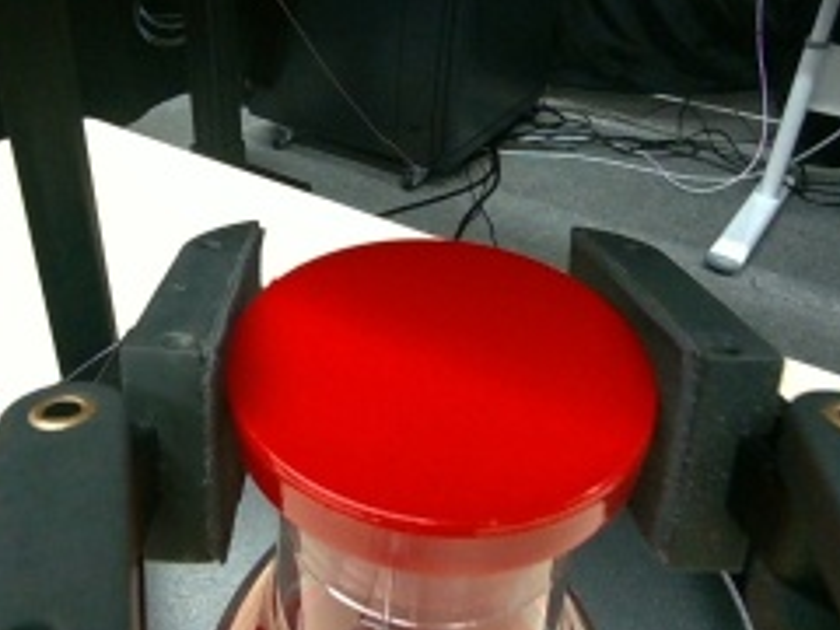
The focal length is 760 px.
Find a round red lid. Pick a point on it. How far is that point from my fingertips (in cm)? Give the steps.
Where the fingertips would meet: pixel (405, 278), depth ≈ 11.2 cm
Round red lid: pixel (442, 383), depth ≈ 7.5 cm
Forward = object depth - fingertip depth = 7.5 - 11.2 = -3.7 cm
Right of the fingertips ≈ 0.1 cm
Down from the fingertips ≈ 0.8 cm
Distance = √(forward² + right² + down²) = √((-3.7)² + 0.1² + 0.8²) = 3.8 cm
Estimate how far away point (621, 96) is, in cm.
210.4
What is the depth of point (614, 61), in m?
2.07
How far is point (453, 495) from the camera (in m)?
0.06
